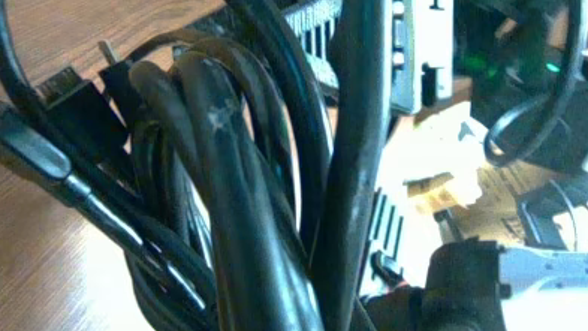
What's the distance to the spot at (537, 313) from the camera position? Tell me briefly.
38.1 cm from the camera.
How far does the spot at (510, 32) lie from the point of view of this shot? Tell me briefly.
Roughly 28.0 cm.
What distance separates the spot at (506, 50) from the camera? Tell me briefly.
The depth is 27.8 cm.
how much deeper in the frame is the spot at (45, 196) than the spot at (322, 18)
Tell me briefly.
The spot at (45, 196) is 13.5 cm farther back.
